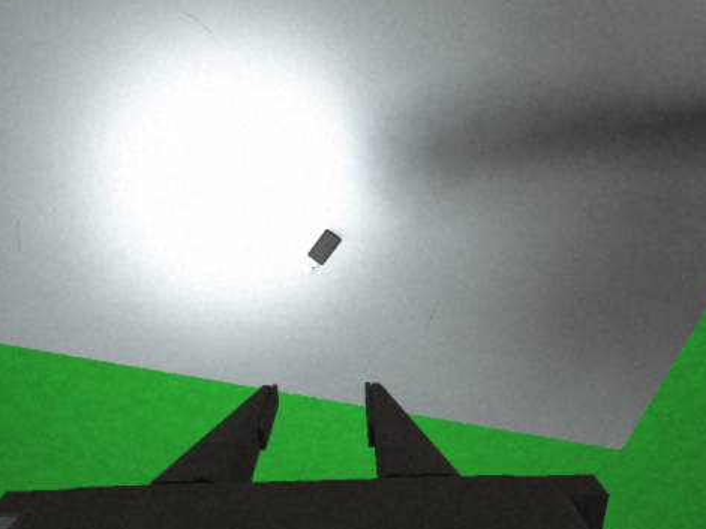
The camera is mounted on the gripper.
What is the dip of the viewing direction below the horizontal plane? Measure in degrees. 70°
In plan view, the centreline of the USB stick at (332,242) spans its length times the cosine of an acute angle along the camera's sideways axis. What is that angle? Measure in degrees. 53°
